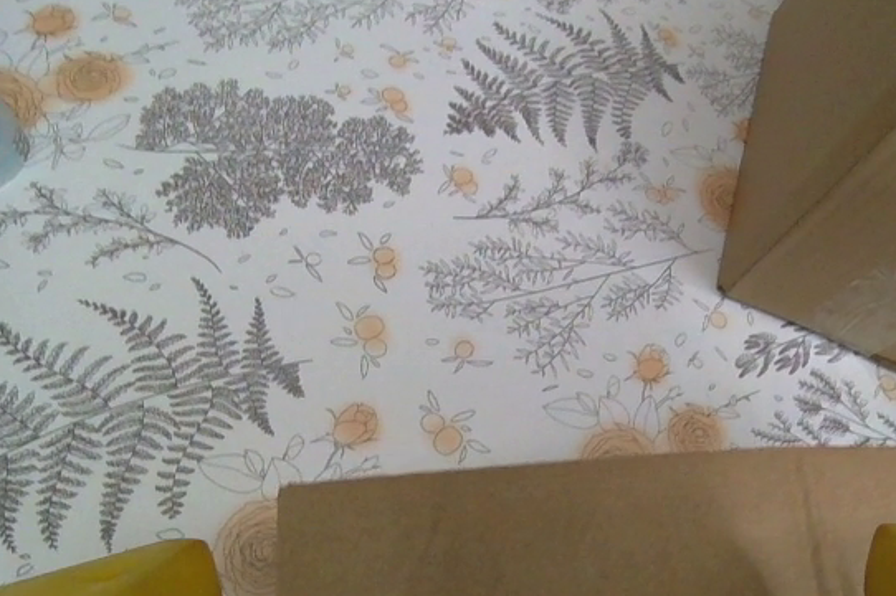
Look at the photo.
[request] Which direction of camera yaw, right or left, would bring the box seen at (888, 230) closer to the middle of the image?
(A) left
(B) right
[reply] B
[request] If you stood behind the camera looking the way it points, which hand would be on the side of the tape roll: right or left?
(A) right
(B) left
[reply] B
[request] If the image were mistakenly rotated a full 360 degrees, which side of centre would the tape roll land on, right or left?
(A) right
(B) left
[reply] B
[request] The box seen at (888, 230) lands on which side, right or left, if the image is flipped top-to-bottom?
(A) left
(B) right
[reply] B
